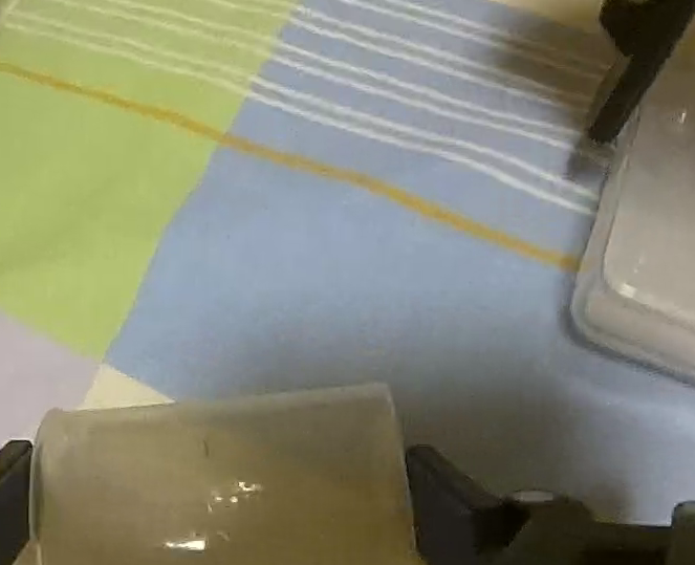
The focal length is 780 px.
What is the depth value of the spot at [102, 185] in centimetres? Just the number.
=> 20.0
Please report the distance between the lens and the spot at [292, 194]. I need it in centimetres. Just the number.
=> 19.4
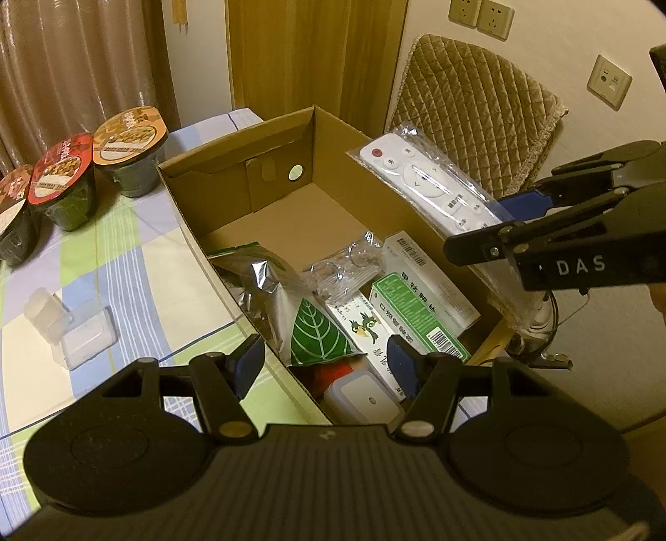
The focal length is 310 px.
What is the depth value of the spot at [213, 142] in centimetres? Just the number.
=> 29.7
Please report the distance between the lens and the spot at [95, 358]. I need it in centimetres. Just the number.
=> 26.9
